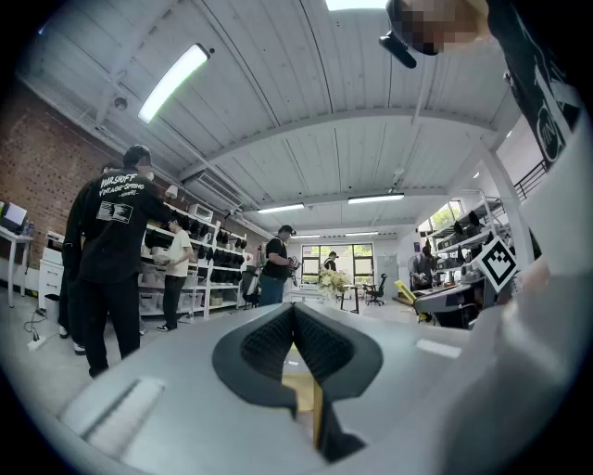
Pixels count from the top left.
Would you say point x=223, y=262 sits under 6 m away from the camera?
Yes.
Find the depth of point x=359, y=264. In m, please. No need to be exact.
The distance from the camera to point x=359, y=264 is 4.9 m.
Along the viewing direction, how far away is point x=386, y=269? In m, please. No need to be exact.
From the viewpoint of this photo, point x=386, y=269 is 4.8 m away.
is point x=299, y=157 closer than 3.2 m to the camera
Yes.
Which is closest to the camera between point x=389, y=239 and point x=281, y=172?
For point x=389, y=239 versus point x=281, y=172, closer to the camera is point x=281, y=172.
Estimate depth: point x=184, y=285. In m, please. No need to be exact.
Point x=184, y=285 lies at roughly 2.1 m from the camera.
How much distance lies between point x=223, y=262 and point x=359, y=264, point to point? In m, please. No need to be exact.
In the real scene, point x=223, y=262 and point x=359, y=264 are separated by 4.6 m, point to point.
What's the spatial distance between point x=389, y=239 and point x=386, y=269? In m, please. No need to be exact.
The 3D distance between point x=389, y=239 and point x=386, y=269 comes to 1.2 m.
